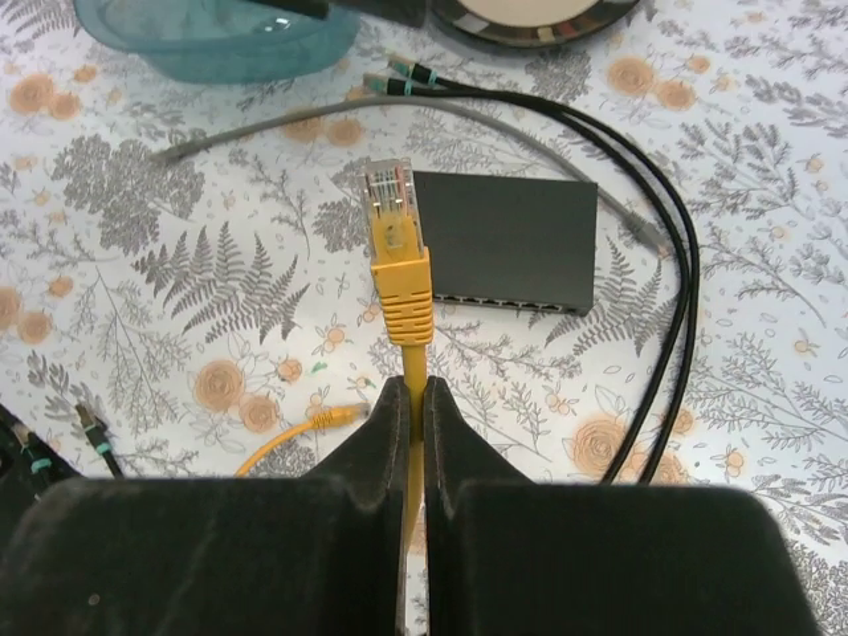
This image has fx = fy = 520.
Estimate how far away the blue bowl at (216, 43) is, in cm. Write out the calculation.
True size ≈ 20.2 cm
Edge pixels: (100, 41), (353, 41)
Size in the image = 353 - 100 = 253 px
Depth = focal length · true size / size in the image = 520 · 20.2 / 253 = 41.5 cm
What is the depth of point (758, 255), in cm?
39.1
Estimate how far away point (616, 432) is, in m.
0.366
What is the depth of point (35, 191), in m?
0.470
